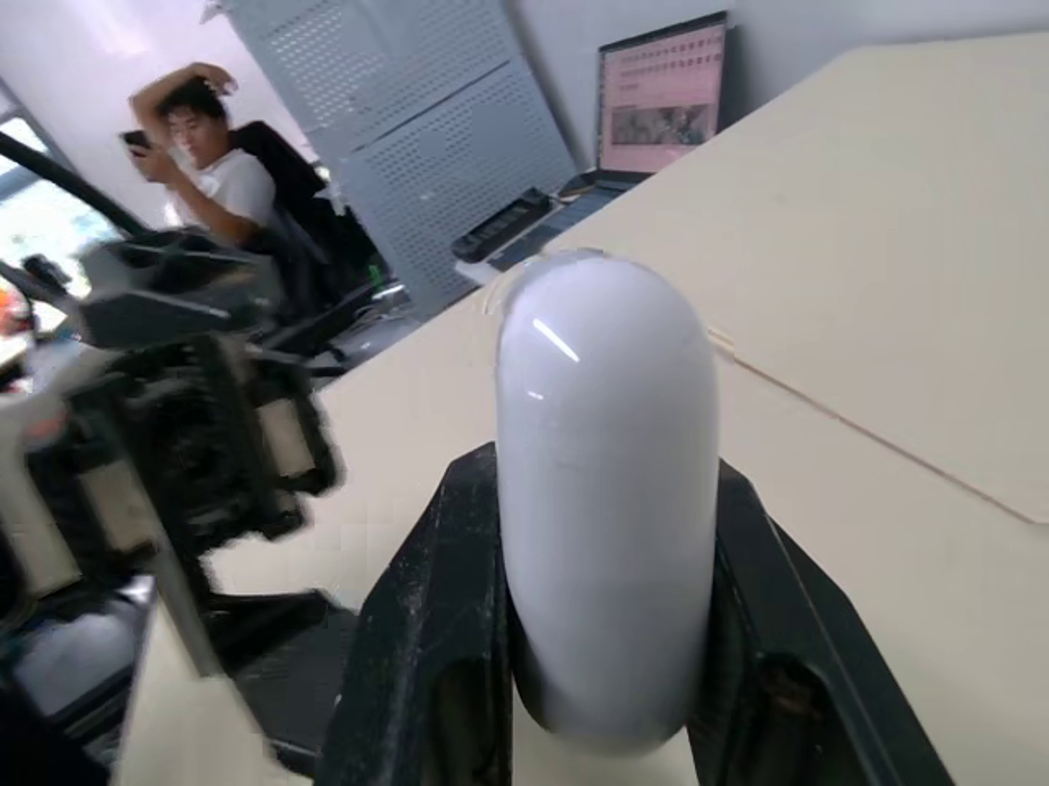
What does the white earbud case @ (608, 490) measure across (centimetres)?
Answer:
2 centimetres.
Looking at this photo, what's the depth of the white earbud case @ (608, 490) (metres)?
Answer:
0.06 metres.
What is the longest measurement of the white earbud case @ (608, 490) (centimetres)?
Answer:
5 centimetres.
